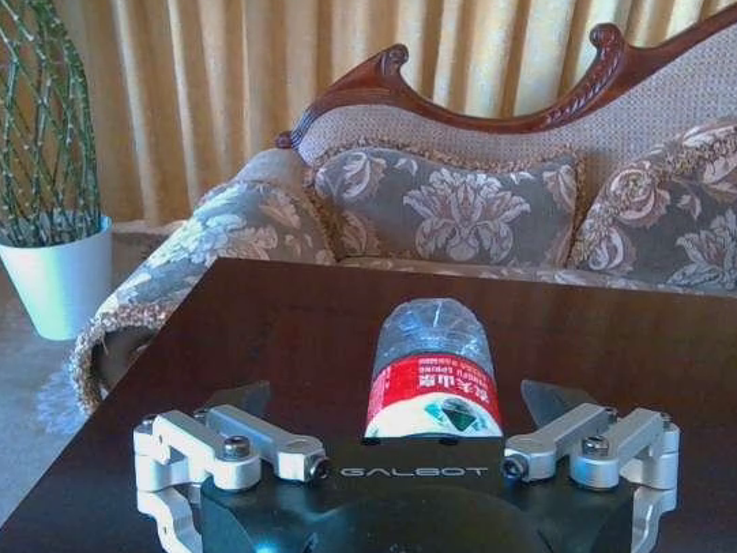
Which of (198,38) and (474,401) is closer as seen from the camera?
(474,401)

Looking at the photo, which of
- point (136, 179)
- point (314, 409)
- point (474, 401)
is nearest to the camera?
point (474, 401)

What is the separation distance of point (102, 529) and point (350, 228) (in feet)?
3.759

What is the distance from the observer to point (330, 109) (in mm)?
1545

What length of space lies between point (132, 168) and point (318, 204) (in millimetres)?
1268

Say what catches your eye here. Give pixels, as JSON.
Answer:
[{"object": "clear bottle", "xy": [431, 365]}]

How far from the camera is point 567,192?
54.31 inches

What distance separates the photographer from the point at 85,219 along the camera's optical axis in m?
1.687

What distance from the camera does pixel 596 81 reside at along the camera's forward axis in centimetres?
147.7

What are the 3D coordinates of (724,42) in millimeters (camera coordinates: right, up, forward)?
(930, 612, 1378)

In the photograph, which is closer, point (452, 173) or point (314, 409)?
point (314, 409)

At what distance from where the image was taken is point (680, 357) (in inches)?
14.75

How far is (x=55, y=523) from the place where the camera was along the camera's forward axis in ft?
0.834

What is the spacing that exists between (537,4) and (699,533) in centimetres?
196.3

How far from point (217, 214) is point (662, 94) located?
120.6 cm

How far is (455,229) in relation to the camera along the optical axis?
135.9cm

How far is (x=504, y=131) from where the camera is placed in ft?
5.009

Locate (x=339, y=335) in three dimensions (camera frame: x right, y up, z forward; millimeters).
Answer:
(-21, -43, 390)
